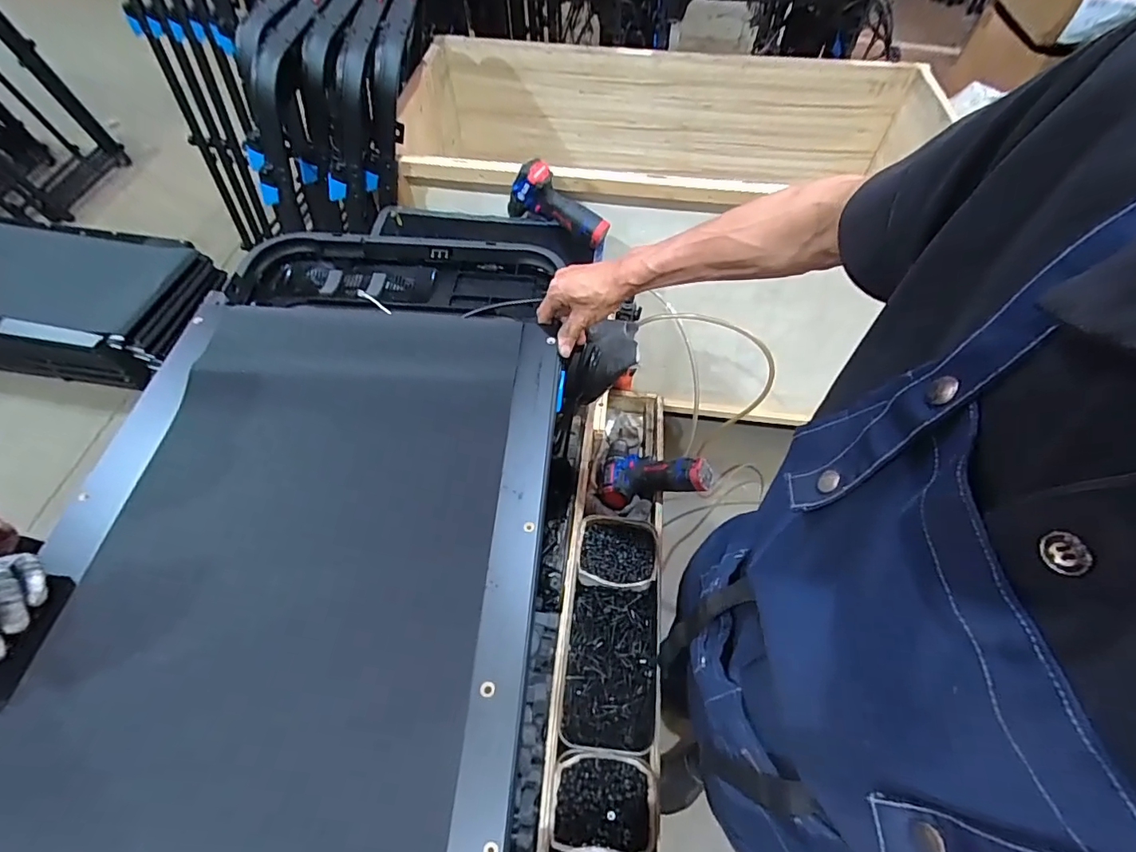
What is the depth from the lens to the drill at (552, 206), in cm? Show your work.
Edges: (512, 184), (610, 224)
Actual span across the line of sight ~ 20.9 cm
Span in pixels = sqrt((610 - 512)**2 + (224 - 184)**2) = 106 px
Focal length ~ 520 px
Distance = focal length * actual span / span in pixels = 520 * 20.9 / 106 = 102.5 cm
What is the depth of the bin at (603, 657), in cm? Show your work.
Edges: (615, 589), (606, 749)
Actual span across the line of sight ~ 22.7 cm
Span in pixels = sqrt((615 - 606)**2 + (749 - 589)**2) = 160 px
Distance = focal length * actual span / span in pixels = 520 * 22.7 / 160 = 73.8 cm
